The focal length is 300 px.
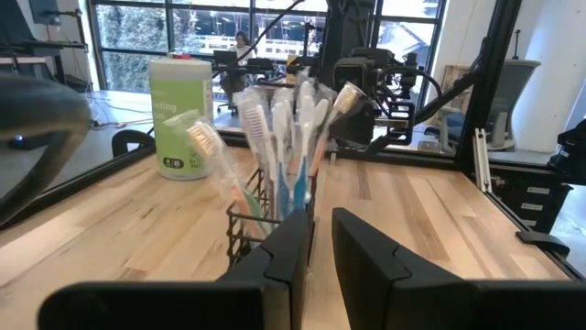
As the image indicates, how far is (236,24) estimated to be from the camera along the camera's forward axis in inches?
169.01

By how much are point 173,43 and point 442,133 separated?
159.49 inches

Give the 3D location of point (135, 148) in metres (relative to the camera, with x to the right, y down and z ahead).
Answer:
(-0.354, -0.042, 0.654)

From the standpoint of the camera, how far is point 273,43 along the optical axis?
415.1 cm

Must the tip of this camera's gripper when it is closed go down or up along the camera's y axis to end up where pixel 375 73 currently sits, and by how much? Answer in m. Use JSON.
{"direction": "up", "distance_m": 0.147}

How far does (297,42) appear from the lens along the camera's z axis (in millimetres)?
4081

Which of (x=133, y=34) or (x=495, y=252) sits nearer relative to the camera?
(x=495, y=252)

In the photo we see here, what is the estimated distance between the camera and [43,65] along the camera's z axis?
3253mm

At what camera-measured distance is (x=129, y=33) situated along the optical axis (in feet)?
14.85

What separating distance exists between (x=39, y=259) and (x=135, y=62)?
16.917ft

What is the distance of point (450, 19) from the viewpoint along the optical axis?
3734 millimetres

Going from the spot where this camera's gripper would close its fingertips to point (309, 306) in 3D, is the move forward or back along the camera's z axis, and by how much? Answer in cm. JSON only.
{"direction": "forward", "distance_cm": 19.1}

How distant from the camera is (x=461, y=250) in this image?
40.6cm

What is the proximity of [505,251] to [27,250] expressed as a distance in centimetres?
61.6

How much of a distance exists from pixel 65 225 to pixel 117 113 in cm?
434.2

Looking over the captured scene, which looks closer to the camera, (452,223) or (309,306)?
(309,306)

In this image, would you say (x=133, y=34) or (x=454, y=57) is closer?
(x=454, y=57)

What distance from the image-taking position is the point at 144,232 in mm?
401

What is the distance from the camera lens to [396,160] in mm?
725

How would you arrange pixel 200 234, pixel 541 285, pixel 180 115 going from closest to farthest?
pixel 541 285 → pixel 200 234 → pixel 180 115

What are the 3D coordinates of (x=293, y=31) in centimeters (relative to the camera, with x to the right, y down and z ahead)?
(-2.1, -186.5, 405.4)

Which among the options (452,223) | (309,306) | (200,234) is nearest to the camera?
(309,306)

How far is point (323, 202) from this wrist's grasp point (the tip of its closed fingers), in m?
0.41

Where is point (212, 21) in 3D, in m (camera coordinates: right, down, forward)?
(-1.201, -2.138, 4.316)

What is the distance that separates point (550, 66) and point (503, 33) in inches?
149.05

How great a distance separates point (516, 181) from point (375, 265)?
2.625ft

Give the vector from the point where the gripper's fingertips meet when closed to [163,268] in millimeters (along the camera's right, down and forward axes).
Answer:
(-161, 96, 229)
